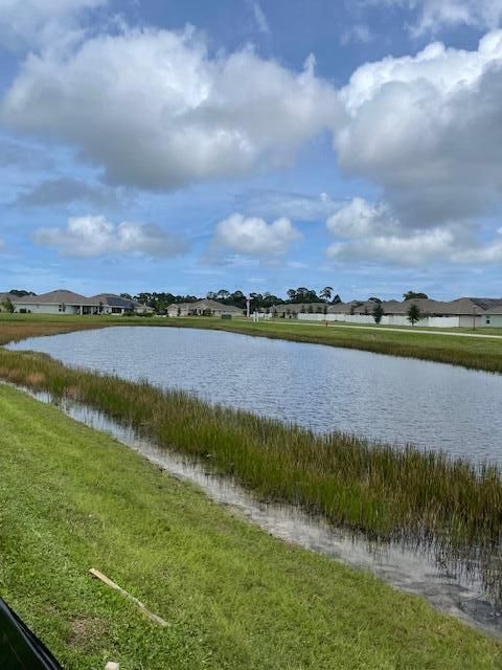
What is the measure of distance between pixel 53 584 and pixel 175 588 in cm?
113

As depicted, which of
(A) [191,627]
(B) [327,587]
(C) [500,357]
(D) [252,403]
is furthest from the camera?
(C) [500,357]

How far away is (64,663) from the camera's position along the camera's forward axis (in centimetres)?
410

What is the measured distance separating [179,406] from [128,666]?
14.3m

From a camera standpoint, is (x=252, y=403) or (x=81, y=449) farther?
(x=252, y=403)

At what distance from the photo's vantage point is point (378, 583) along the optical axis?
7273mm

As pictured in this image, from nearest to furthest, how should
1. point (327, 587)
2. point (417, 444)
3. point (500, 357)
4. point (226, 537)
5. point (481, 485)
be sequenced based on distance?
point (327, 587) < point (226, 537) < point (481, 485) < point (417, 444) < point (500, 357)

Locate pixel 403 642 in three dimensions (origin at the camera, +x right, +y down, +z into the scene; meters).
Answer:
(1.45, 2.93, 5.71)

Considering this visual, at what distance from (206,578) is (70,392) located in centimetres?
1731

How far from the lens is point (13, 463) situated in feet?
29.4

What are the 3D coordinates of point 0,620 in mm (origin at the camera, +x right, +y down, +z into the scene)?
(-1127, 1283, 2689)

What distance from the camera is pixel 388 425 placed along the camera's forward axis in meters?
19.7

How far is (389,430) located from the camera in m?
18.8

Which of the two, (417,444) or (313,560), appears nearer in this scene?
(313,560)

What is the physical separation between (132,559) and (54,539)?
81 cm

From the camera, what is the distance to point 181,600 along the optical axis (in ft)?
17.6

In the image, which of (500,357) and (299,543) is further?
(500,357)

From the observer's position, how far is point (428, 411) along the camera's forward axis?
22.5 metres

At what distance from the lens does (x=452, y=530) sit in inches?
376

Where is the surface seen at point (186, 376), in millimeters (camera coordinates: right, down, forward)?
(-3295, 2116, 30609)

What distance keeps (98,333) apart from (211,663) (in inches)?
2708

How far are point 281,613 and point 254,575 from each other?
0.91 metres

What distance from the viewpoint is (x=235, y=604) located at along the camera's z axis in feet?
18.4
